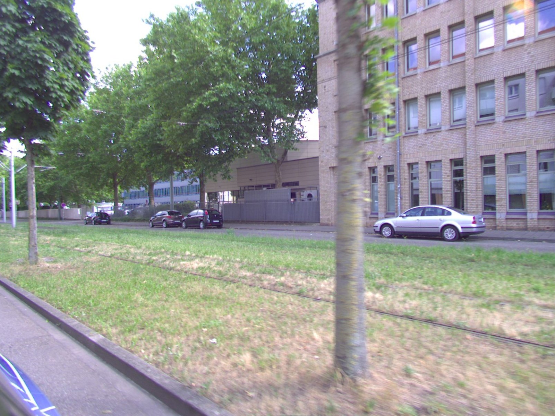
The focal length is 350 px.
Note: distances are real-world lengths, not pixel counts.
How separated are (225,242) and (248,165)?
26363mm

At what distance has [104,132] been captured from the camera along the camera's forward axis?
3674 centimetres

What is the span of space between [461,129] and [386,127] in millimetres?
17652

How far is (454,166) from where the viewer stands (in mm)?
17737

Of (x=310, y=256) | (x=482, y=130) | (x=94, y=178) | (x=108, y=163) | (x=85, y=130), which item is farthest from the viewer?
(x=94, y=178)

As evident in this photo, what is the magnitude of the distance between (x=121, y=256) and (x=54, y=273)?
336 centimetres

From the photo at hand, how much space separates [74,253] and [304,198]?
17.8 meters

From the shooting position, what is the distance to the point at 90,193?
5387cm

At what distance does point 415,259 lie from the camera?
28.9ft

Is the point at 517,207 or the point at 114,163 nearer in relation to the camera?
the point at 517,207

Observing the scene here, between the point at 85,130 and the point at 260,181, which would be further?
the point at 85,130

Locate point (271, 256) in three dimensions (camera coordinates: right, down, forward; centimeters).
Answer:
(-16, 136, 1007)

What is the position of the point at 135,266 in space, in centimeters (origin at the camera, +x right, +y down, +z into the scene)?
(-374, 151, 936)

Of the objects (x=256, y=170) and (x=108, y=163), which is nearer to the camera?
(x=256, y=170)

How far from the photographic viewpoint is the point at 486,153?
16.4 meters

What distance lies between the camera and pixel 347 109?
2283mm

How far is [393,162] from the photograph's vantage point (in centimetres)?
1978

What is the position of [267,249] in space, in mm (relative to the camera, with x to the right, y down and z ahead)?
(-329, 1367, 11702)

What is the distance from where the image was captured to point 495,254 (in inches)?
340

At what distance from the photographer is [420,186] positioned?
61.2 feet

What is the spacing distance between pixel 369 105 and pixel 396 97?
0.19 metres

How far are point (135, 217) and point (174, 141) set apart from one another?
87.9ft

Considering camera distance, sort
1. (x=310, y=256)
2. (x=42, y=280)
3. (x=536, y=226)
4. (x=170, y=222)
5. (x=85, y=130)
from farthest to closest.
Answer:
(x=85, y=130) > (x=170, y=222) > (x=536, y=226) > (x=310, y=256) > (x=42, y=280)
